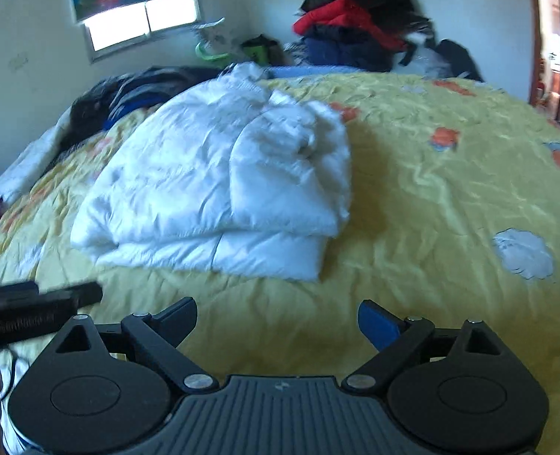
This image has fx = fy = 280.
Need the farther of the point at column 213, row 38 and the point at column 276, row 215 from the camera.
The point at column 213, row 38
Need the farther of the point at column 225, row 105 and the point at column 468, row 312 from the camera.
The point at column 225, row 105
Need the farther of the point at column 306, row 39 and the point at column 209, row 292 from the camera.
The point at column 306, row 39
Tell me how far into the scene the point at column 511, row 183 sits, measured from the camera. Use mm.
243 mm
